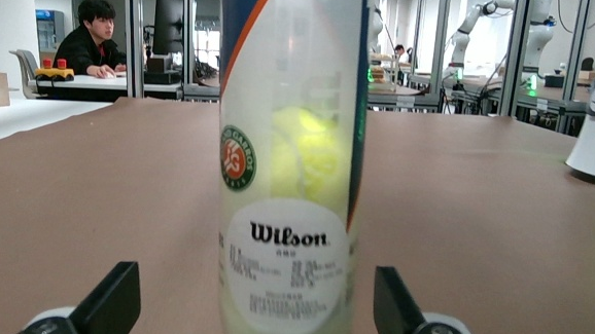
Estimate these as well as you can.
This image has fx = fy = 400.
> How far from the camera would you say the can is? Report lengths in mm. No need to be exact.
158
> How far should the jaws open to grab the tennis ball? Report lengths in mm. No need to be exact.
35
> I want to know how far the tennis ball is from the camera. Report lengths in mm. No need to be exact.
173
